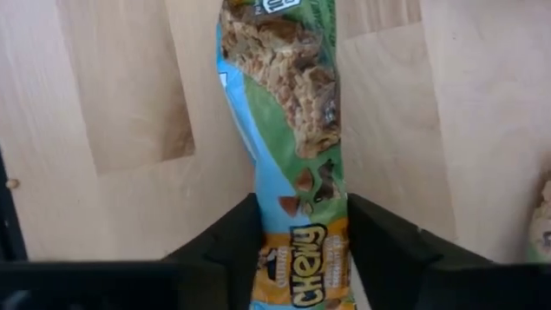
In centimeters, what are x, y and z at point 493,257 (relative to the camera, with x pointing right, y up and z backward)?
(8.1, -3.8, -10.3)

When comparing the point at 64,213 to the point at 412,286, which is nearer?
the point at 412,286

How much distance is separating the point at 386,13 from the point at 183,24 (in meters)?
0.08

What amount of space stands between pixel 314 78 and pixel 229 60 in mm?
27

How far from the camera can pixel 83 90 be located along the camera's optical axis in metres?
0.12

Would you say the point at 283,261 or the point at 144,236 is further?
the point at 144,236

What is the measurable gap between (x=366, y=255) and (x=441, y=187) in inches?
1.67

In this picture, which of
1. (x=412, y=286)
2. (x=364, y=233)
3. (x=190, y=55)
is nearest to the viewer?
(x=412, y=286)

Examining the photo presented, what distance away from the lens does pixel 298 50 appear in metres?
0.08

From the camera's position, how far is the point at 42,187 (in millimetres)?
124

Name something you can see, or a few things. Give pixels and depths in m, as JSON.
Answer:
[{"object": "Chewy granola bar", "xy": [292, 163], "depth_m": 0.084}]

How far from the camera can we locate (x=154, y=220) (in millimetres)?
118

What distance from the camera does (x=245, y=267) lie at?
0.07 meters

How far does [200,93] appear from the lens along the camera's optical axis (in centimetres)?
11.2

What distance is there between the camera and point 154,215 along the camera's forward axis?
0.387ft

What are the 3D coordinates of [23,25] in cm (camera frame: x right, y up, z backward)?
(-10.7, 5.5, -11.9)

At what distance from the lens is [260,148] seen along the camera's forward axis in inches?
3.37

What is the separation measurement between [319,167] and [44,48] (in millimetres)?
127
